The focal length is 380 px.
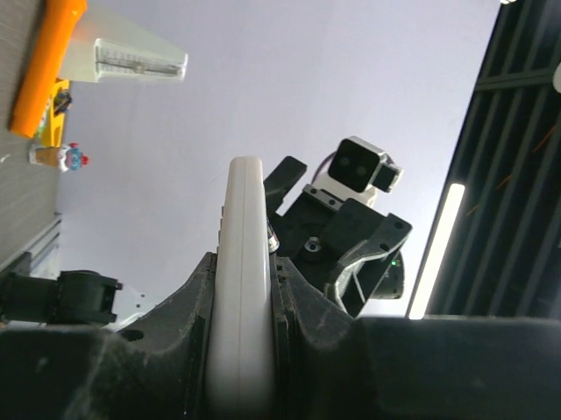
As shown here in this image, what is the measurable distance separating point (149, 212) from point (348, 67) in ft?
1.862

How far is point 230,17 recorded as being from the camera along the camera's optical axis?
79.4 cm

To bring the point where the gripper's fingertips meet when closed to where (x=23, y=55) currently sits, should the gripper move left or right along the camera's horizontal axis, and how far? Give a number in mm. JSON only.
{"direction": "left", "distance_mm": 308}

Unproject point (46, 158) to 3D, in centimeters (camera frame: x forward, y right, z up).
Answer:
(53.7, -34.7, 7.6)

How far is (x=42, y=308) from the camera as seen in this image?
19.54 inches

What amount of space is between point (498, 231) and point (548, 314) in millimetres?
485

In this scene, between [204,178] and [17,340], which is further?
[204,178]

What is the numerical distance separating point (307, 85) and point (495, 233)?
183.2 centimetres

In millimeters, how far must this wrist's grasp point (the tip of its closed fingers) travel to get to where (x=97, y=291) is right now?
453

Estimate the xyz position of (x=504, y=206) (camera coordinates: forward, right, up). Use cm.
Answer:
(220.1, 125.5, 1.7)

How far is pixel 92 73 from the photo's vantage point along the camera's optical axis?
567 mm

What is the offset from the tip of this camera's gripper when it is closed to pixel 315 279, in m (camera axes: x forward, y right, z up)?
(0.165, 0.041, -0.038)

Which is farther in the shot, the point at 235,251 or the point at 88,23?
the point at 88,23

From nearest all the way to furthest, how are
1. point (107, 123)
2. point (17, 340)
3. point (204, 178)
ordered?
point (17, 340) < point (107, 123) < point (204, 178)

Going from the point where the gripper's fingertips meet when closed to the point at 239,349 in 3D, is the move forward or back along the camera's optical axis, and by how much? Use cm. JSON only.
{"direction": "back", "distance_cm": 6.2}

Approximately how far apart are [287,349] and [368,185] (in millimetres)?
304

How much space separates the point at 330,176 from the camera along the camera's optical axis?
0.371 meters

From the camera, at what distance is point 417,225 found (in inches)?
41.33

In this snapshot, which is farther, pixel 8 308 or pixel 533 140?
pixel 533 140

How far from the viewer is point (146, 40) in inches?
22.55

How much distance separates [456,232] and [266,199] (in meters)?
2.514

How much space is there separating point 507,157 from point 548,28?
0.726 metres

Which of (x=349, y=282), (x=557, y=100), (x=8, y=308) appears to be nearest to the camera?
(x=349, y=282)

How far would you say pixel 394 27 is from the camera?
905 mm

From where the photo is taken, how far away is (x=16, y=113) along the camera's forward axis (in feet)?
1.452

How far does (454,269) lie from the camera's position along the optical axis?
2.495 metres

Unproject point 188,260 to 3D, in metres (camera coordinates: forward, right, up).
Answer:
(0.880, -0.217, -0.119)
